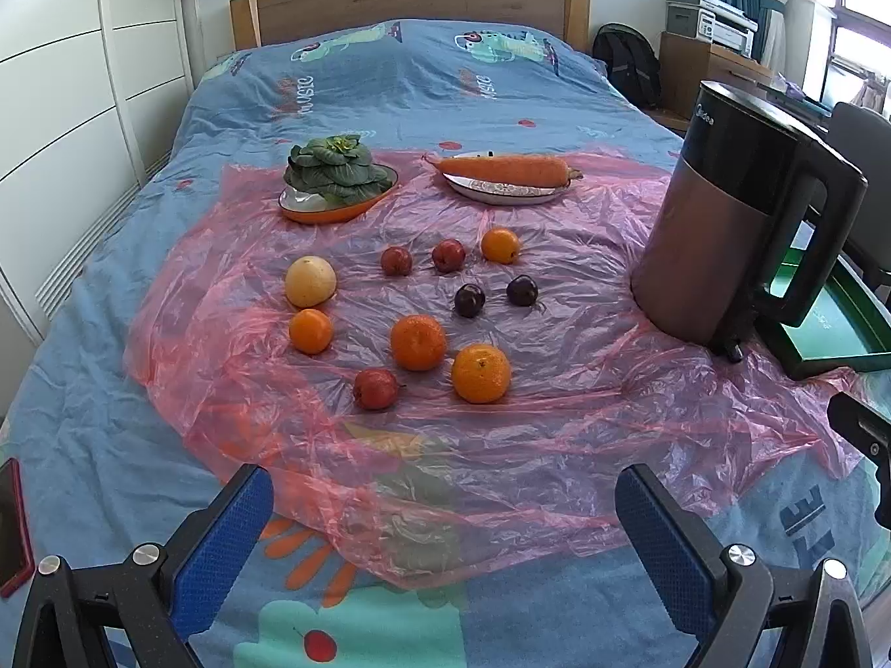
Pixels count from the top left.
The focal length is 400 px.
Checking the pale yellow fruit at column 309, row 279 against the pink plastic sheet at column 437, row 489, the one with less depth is the pink plastic sheet.
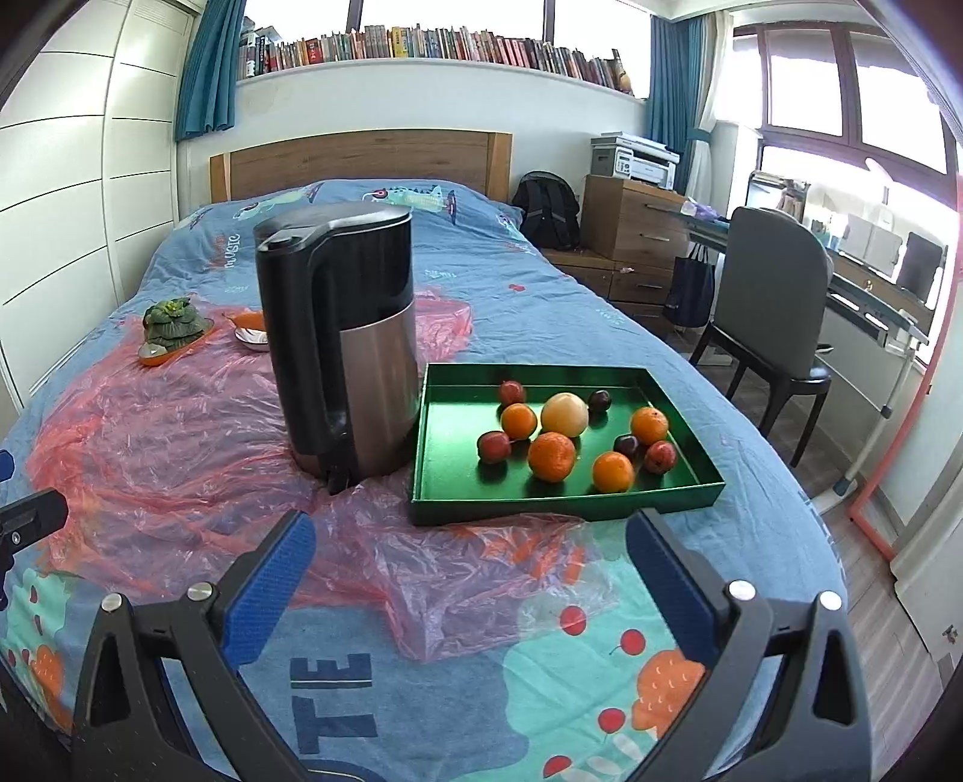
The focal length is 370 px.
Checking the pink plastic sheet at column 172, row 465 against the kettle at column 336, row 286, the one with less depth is the kettle.
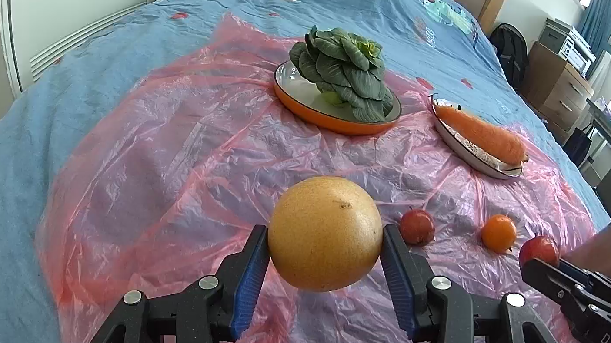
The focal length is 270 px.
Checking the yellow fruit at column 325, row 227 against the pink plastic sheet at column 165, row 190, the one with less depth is the yellow fruit.
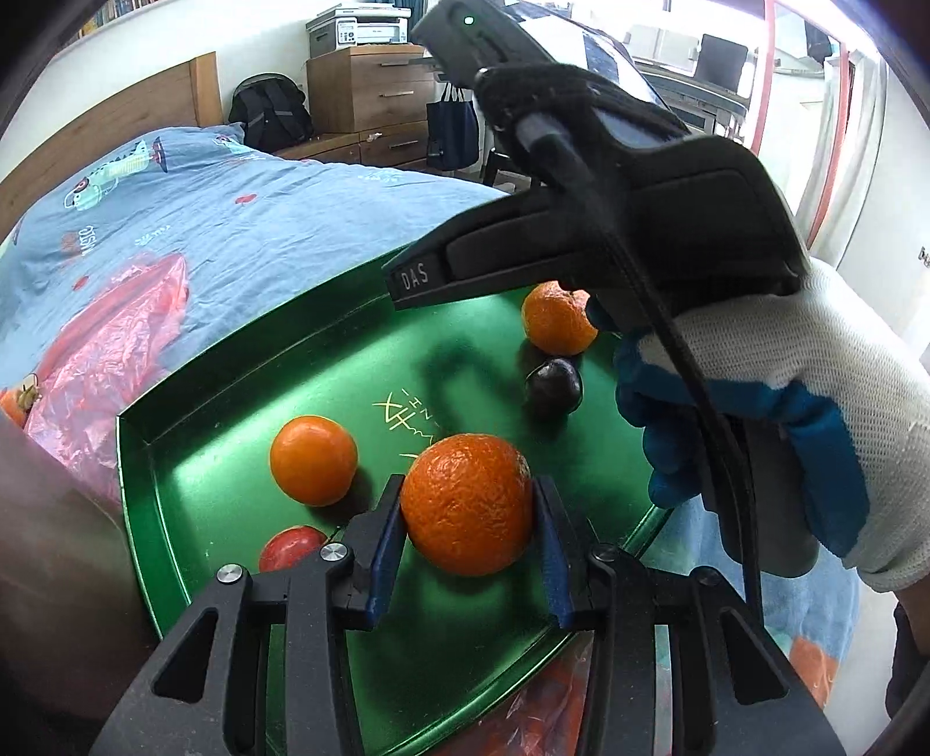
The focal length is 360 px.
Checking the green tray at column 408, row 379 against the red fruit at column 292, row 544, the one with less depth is the red fruit.
